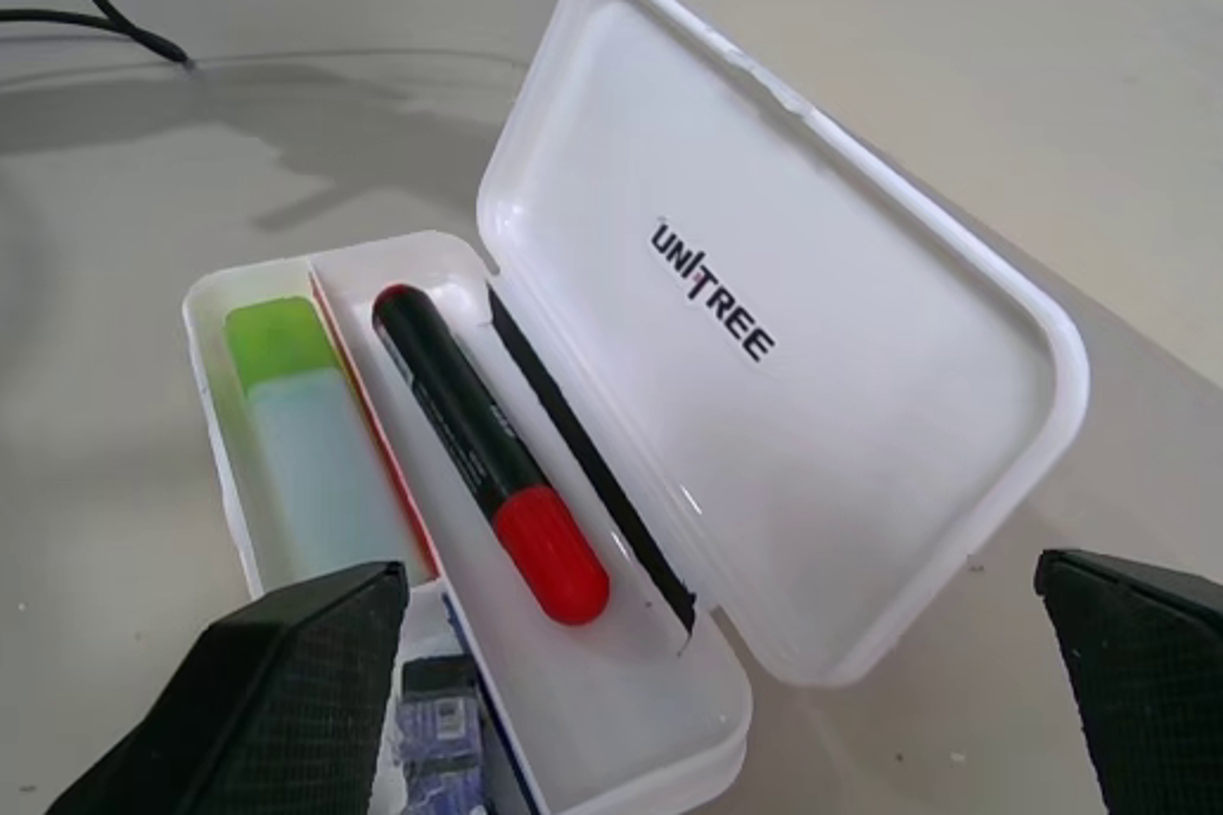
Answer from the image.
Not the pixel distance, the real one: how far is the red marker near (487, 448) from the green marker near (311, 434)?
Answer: 4.9 centimeters
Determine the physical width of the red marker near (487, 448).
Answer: 1.9 centimeters
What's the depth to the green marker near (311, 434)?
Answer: 25.8 centimeters
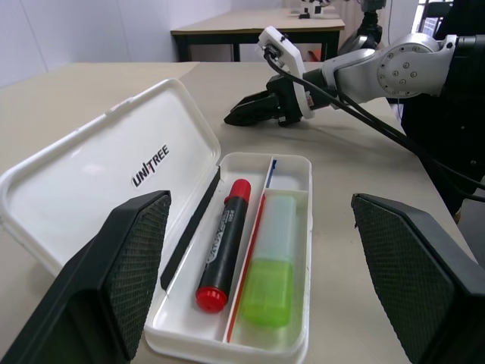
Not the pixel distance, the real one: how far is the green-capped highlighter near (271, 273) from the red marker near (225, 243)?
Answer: 3.9 centimeters
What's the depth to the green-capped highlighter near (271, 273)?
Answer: 18.6 centimeters
